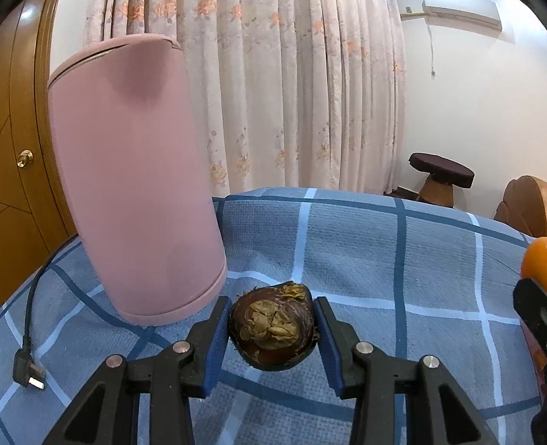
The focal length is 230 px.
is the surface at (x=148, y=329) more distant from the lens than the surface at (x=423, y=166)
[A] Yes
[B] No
[B]
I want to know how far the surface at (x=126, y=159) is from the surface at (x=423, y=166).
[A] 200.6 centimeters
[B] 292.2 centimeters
[A]
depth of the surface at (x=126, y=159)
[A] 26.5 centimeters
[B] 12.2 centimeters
[B]
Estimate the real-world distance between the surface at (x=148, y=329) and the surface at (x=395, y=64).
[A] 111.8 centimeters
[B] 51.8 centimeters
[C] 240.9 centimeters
[C]
